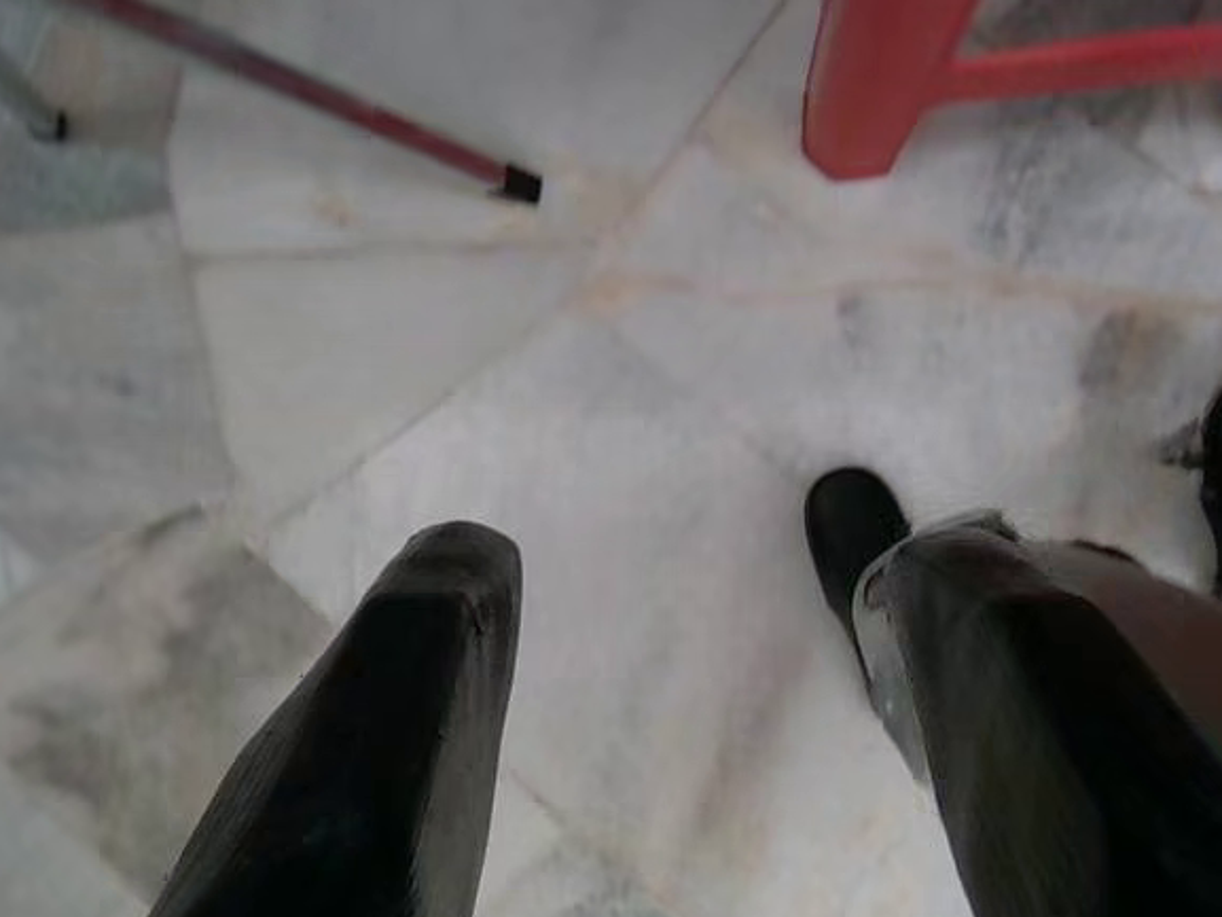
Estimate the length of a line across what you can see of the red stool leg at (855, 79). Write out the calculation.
True size ≈ 7.6 cm
Edges: (812, 71), (937, 96)
Size in the image = √((937 − 812)² + (96 − 71)²) = 127 px
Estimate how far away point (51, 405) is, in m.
0.714
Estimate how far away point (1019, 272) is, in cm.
60.9
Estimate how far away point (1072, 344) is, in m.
0.608
